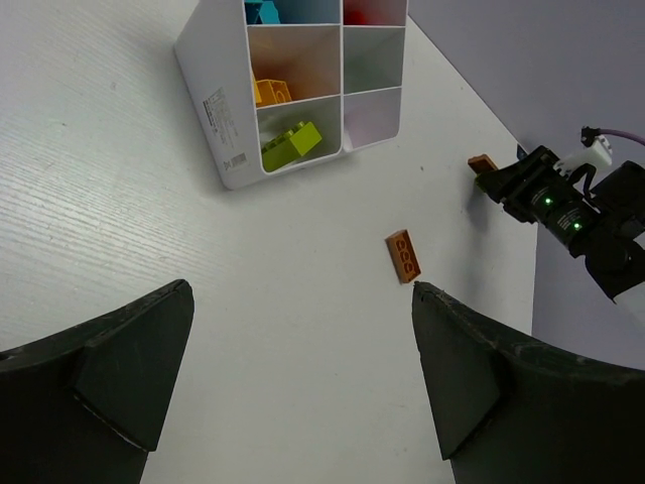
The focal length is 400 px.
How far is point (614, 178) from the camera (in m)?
0.473
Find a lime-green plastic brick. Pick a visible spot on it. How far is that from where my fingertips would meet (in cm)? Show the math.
Where the fingertips would meet: at (300, 290), depth ≈ 14.9 cm
Lime-green plastic brick: at (294, 143), depth ≈ 34.3 cm
Forward = object depth − fingertip depth = 34.3 − 14.9 = 19.4 cm
Right of the fingertips ≈ -1.2 cm
Down from the fingertips ≈ -10.5 cm
Distance = √(forward² + right² + down²) = √(19.4² + (-1.2)² + (-10.5)²) = 22.1 cm
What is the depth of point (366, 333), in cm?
47.1
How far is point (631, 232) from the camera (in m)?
0.440
